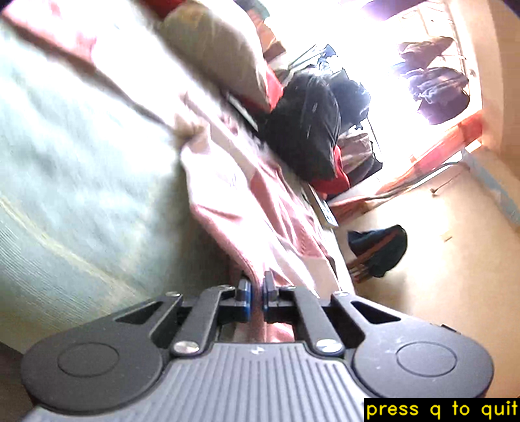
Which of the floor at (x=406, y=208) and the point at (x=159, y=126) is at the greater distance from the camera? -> floor at (x=406, y=208)
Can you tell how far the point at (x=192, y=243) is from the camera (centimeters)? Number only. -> 21.8
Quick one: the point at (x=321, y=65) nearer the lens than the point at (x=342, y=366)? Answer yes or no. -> No.
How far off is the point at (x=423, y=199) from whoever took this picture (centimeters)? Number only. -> 183.1
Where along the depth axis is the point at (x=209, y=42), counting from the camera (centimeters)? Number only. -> 52.8
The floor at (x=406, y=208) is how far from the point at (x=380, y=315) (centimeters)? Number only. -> 227.6
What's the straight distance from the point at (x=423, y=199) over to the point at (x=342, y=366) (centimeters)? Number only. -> 234.0
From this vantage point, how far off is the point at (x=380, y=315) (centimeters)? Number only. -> 7.3
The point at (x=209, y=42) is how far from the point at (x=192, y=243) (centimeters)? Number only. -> 59.8
